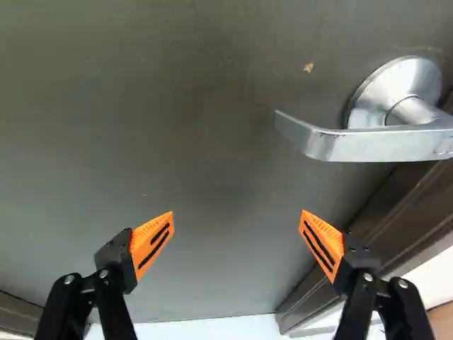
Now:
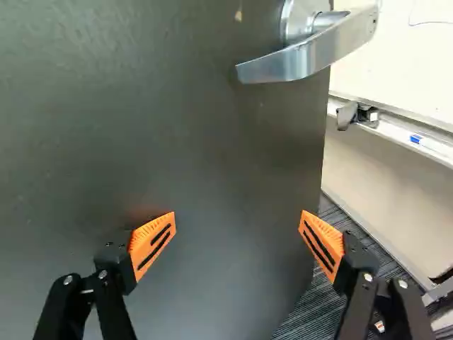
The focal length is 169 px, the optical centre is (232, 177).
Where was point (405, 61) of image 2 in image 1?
hidden
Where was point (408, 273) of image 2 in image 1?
hidden
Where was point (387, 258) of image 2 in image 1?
hidden
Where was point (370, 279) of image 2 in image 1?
on the gripper
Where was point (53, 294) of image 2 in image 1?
on the gripper
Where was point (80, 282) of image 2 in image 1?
on the gripper
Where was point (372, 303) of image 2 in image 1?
on the gripper
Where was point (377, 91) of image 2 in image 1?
hidden
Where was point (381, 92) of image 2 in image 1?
hidden
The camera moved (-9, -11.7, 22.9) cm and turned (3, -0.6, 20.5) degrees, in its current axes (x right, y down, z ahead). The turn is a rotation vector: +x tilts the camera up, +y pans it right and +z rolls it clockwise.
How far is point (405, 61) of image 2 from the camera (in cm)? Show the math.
Match in image 1: hidden, so can't triangulate
Estimated depth: about 46.9 cm
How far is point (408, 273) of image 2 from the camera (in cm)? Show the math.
Match in image 1: hidden, so can't triangulate
Estimated depth: about 71.4 cm
